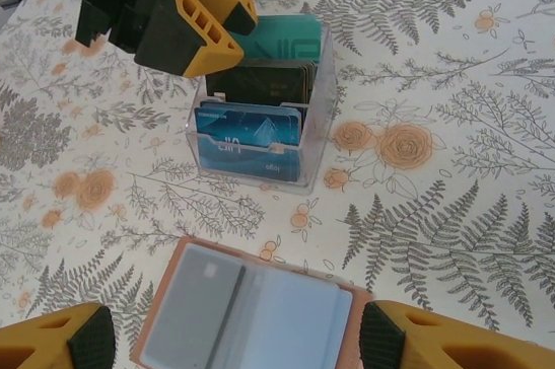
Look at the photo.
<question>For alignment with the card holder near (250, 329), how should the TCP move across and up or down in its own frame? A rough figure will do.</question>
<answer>1 centimetre right / 15 centimetres down</answer>
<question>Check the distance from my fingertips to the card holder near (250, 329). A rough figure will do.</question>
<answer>20 centimetres</answer>
